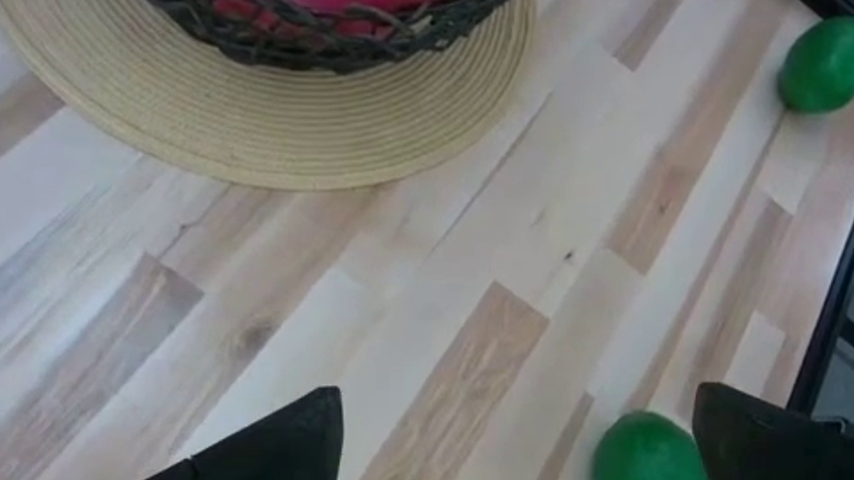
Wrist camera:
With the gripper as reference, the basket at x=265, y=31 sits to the left.
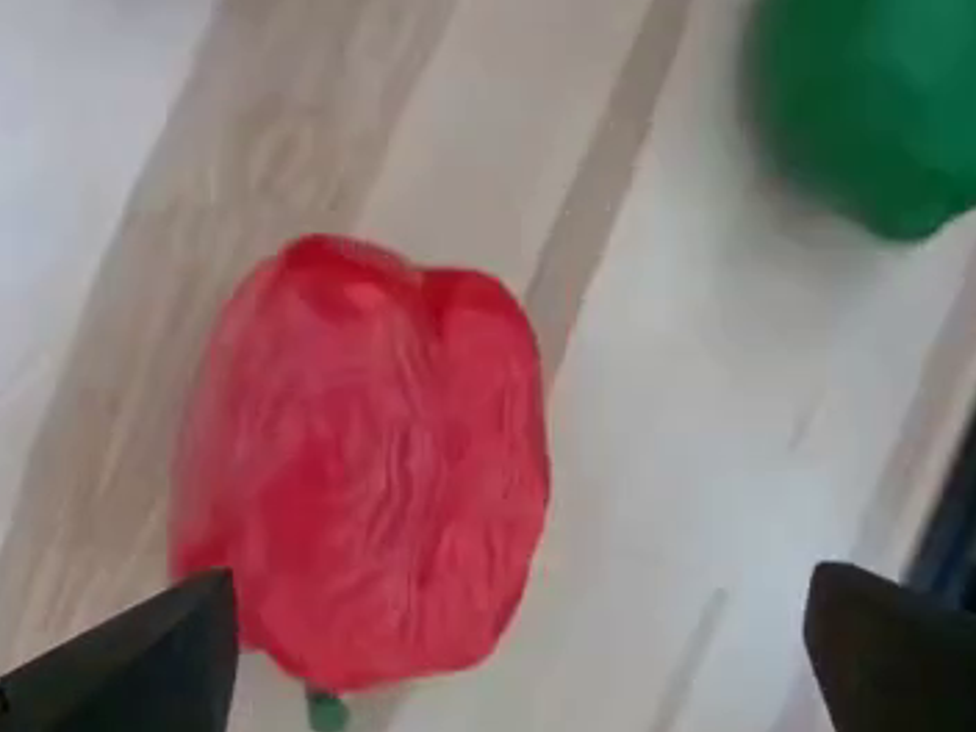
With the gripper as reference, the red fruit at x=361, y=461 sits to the left.
